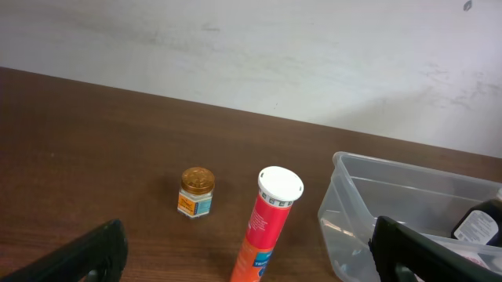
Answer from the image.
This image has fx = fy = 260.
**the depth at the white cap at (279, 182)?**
Estimated at 18.4 centimetres.

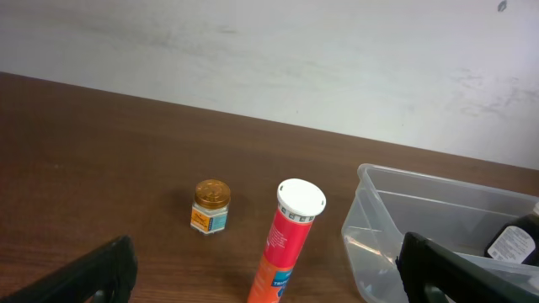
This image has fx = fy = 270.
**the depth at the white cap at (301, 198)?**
Estimated at 18.1 centimetres.

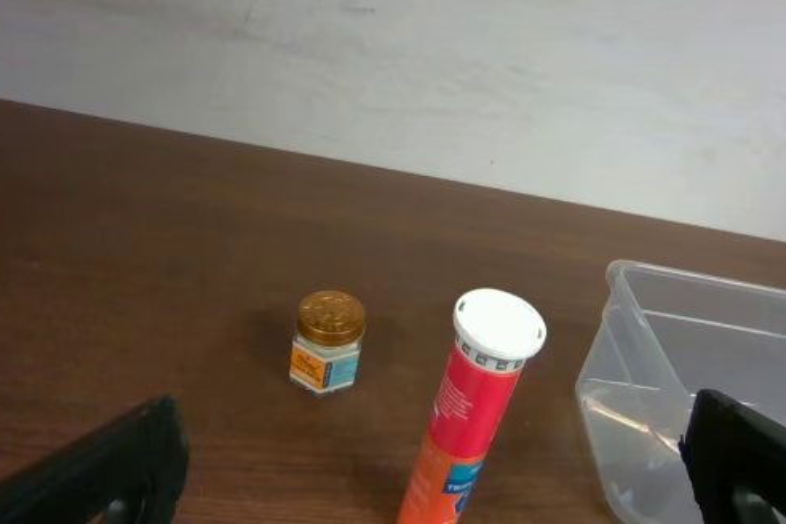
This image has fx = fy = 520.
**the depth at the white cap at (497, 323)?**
Estimated at 18.1 centimetres.

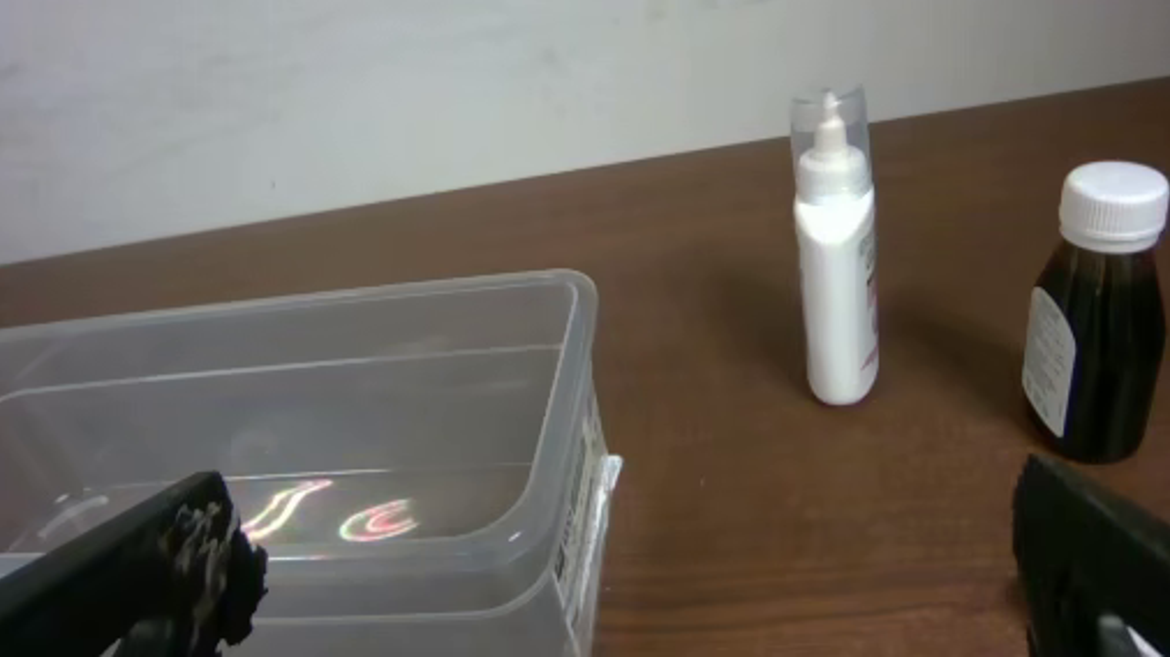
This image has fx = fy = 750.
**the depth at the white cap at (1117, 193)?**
Estimated at 24.4 centimetres.

